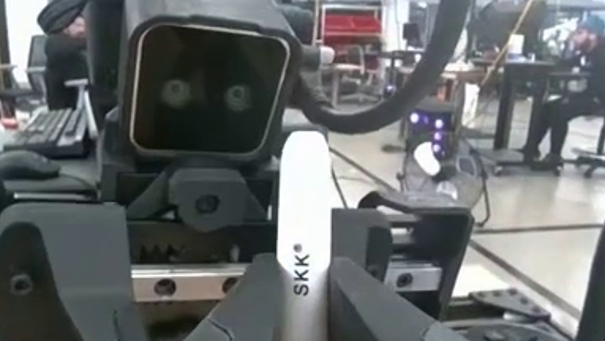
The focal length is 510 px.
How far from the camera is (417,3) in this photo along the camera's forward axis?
482.5 cm

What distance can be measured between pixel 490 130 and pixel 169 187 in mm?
4776

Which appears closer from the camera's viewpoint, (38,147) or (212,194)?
(212,194)

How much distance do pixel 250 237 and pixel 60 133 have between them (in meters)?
0.912

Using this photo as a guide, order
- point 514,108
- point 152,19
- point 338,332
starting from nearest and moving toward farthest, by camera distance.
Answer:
point 338,332 → point 152,19 → point 514,108

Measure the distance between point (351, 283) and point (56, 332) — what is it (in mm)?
71

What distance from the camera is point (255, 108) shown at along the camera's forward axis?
6.22 inches

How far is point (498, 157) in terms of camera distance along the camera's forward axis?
4458 millimetres

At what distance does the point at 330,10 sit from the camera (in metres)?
4.757

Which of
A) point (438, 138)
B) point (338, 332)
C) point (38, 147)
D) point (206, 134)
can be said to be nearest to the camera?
point (338, 332)

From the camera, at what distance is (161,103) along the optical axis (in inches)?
5.89

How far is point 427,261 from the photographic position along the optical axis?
186 mm

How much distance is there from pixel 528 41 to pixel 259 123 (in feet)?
16.811

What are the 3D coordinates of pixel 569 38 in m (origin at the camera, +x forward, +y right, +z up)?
(4.768, 2.342, 1.162)

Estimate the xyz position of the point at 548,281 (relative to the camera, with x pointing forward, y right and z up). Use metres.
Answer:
(2.644, 1.219, -0.557)

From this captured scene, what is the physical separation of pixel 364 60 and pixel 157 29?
4.832m

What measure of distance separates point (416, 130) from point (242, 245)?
3912 mm

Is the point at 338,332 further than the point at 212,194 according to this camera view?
No

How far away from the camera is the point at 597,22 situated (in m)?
4.751

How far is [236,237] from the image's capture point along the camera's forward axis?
0.158m

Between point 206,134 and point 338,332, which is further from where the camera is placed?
point 206,134

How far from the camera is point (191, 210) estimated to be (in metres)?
0.150

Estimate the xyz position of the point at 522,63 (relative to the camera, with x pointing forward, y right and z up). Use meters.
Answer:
(4.538, 1.845, 0.901)
